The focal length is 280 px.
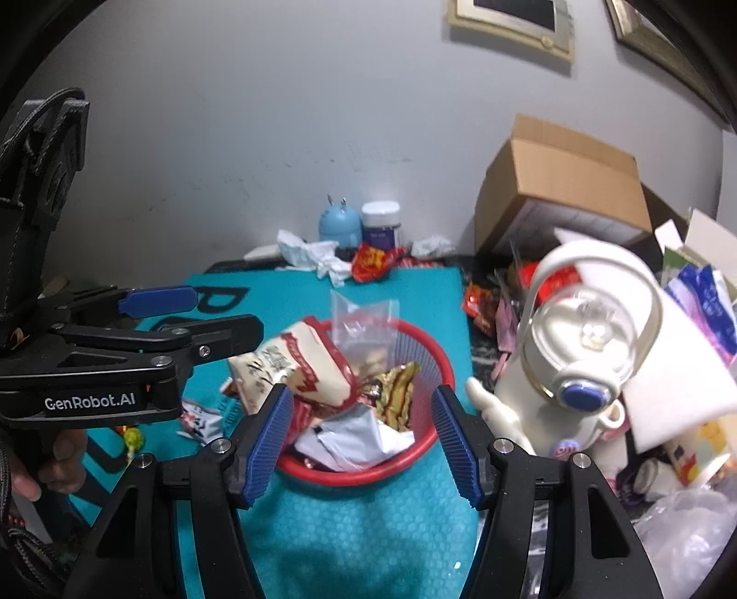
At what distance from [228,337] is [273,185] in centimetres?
51.6

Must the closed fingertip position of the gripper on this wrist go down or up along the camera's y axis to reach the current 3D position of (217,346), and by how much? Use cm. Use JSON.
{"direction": "up", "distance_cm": 2.3}

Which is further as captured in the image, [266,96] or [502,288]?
[266,96]

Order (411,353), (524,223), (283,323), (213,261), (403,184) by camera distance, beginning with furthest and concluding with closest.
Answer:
(213,261) > (403,184) > (283,323) > (524,223) > (411,353)

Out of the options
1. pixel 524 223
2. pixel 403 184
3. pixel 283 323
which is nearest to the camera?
pixel 524 223

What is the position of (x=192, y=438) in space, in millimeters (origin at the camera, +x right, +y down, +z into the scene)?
(-188, 137, 251)

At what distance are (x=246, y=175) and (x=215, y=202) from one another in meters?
0.116

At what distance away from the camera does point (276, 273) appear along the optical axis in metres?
0.527

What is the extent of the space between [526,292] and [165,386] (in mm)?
338

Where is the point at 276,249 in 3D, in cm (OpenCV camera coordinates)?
(-18.2, -13.7, 57.1)

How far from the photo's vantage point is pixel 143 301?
0.470ft

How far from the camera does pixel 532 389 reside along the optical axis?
0.146 meters

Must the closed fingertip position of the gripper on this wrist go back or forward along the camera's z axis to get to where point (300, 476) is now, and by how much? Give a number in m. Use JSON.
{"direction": "forward", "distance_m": 0.042}

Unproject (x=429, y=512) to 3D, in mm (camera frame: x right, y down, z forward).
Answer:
(53, 157, 182)

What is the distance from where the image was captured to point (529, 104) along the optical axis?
1.091ft

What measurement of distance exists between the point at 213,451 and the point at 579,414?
0.591ft

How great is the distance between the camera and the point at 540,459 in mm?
68

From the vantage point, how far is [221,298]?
0.483 m

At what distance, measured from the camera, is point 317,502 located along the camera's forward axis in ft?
0.664

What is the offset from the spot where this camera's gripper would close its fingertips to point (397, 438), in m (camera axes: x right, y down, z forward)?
(0.022, 0.046, 0.046)

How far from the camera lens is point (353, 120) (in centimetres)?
42.6

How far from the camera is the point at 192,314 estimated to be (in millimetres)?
455

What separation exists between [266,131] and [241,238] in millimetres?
265

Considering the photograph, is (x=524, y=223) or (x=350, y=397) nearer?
(x=350, y=397)

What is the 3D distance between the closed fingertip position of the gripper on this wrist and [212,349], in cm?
7.1

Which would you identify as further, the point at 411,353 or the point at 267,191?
the point at 267,191

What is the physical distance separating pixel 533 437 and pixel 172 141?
0.827 metres
